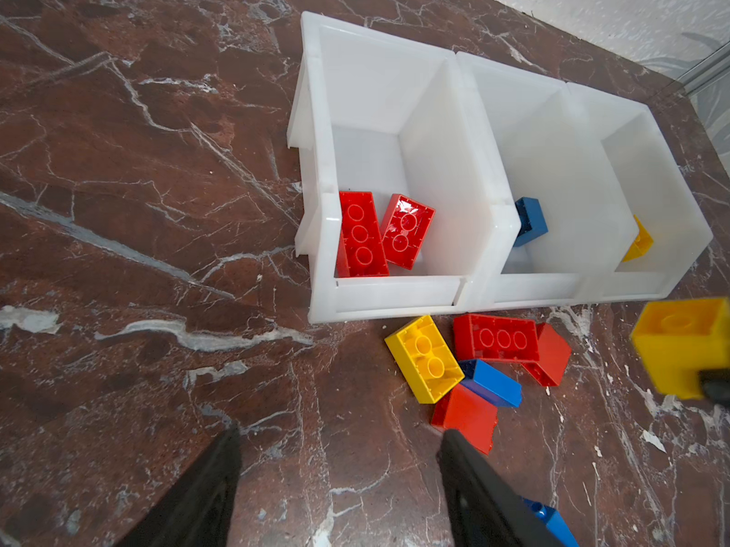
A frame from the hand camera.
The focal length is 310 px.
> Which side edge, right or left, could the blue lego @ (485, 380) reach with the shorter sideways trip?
right
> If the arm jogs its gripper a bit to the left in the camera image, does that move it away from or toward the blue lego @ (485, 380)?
away from
